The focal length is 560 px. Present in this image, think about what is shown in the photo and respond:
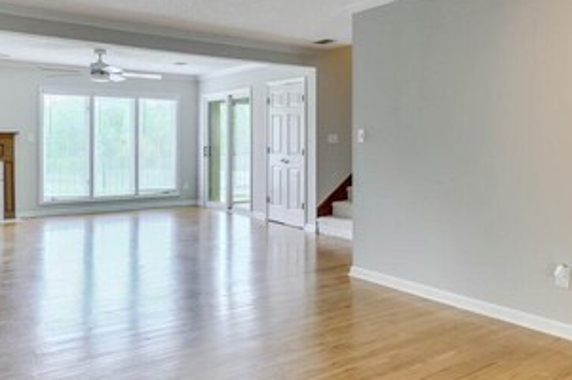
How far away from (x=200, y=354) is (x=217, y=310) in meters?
0.85

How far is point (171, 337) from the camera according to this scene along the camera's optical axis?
3.72 metres

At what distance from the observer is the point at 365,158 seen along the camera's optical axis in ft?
16.3

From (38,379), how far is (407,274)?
2.69 metres

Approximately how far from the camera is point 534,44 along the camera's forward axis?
11.2ft

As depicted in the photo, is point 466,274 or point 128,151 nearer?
point 466,274

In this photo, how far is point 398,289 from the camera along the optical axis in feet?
15.2

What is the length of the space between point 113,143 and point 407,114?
6.99m

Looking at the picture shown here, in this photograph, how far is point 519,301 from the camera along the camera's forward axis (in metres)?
3.66

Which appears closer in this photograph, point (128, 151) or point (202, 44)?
point (202, 44)

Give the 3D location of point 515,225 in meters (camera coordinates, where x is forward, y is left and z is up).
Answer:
(3.63, -1.57, -0.24)

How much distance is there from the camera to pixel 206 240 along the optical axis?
721 centimetres

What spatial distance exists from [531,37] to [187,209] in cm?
774

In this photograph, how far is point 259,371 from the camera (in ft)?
10.2

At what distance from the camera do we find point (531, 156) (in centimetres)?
350

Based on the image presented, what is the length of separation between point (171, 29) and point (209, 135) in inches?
180

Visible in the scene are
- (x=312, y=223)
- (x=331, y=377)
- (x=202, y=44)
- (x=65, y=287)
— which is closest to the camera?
(x=331, y=377)

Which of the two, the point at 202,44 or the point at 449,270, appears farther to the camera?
the point at 202,44

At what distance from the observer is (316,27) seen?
5990mm

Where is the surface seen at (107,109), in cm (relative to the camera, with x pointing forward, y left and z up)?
(1011, 302, 143)

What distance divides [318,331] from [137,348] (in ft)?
3.58

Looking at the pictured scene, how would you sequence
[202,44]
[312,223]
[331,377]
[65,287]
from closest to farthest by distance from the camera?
[331,377], [65,287], [202,44], [312,223]

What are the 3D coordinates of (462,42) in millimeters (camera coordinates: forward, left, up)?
(3928, -1319, 1096)
